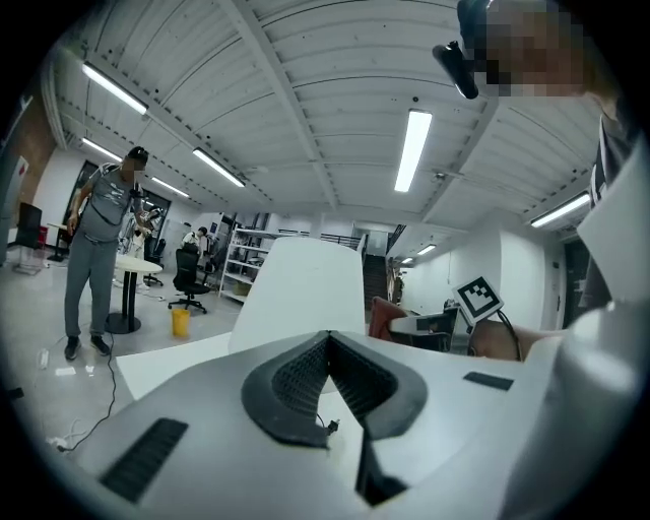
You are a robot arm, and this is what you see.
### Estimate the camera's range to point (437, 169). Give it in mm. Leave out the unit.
1564

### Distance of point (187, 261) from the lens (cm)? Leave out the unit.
212.2

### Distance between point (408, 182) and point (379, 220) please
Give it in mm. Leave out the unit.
1604

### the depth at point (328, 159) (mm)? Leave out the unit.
2159

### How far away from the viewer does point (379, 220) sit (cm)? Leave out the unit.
330.6

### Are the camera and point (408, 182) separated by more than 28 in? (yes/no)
yes

